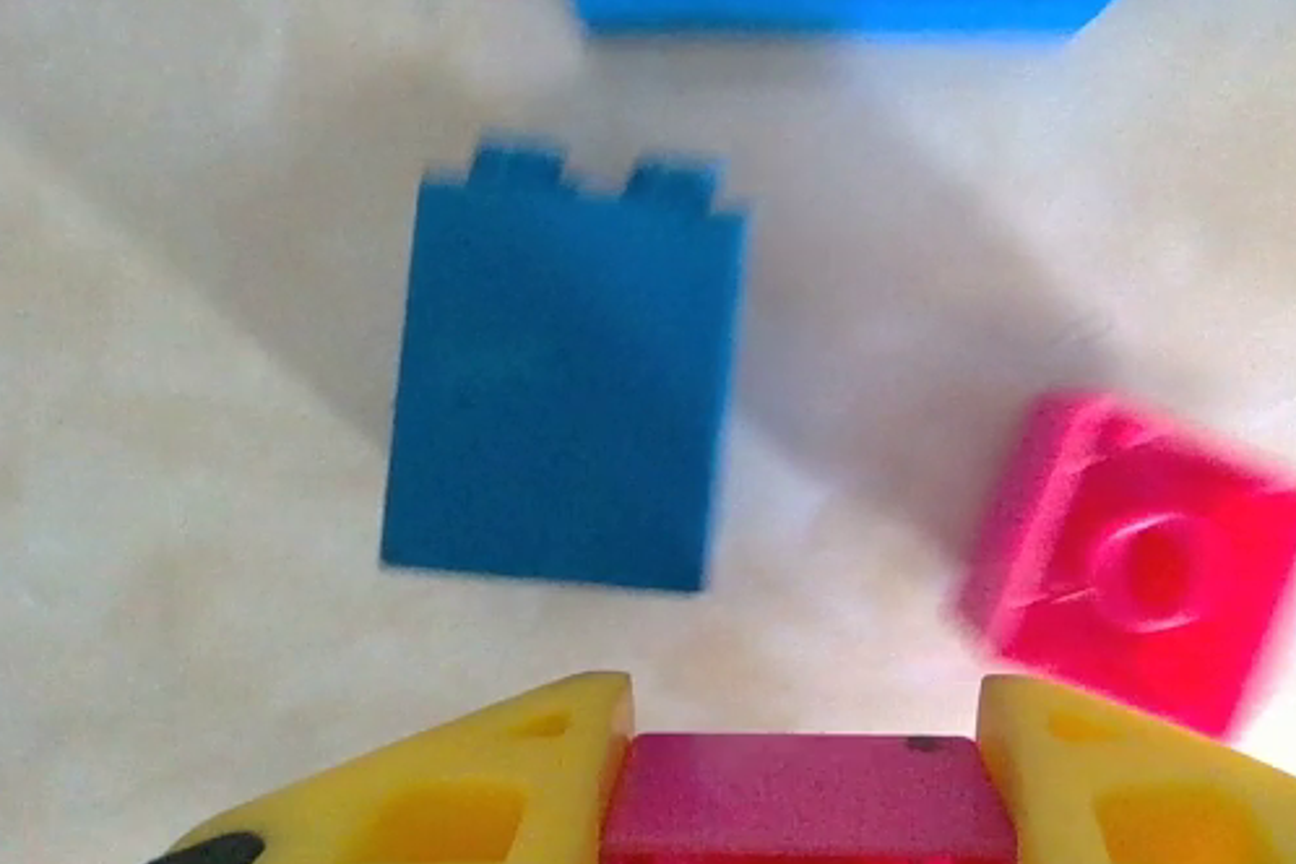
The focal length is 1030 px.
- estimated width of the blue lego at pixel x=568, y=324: 3 centimeters
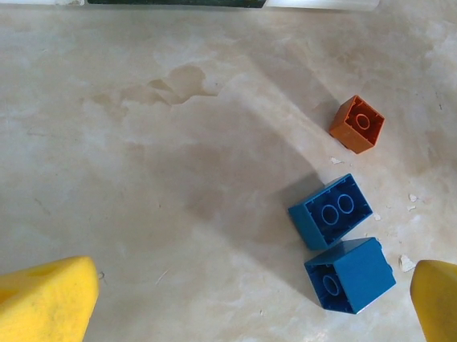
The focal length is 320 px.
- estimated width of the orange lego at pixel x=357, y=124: 4 centimeters
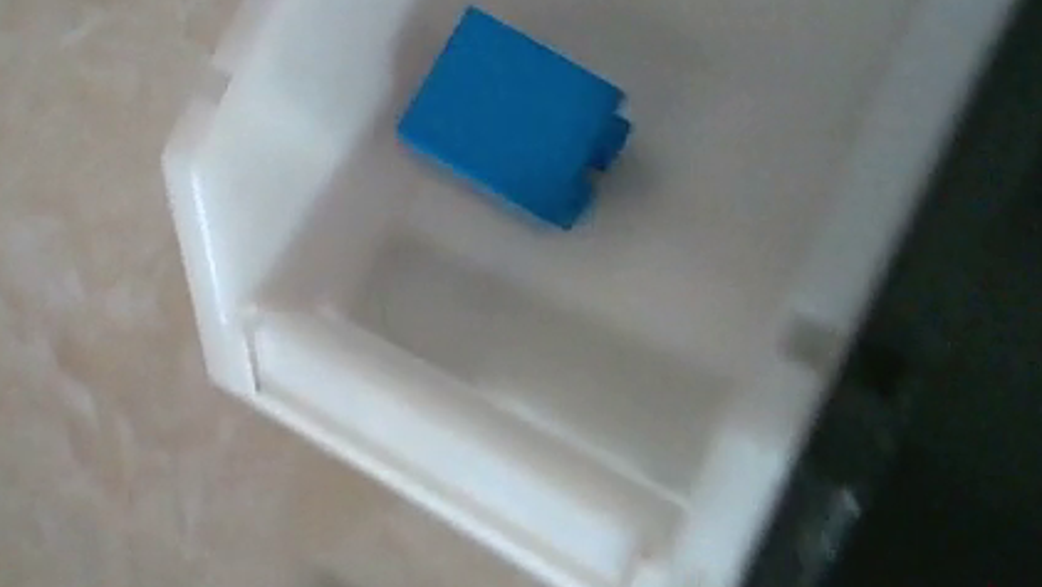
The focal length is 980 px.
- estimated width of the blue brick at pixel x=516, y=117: 4 centimeters
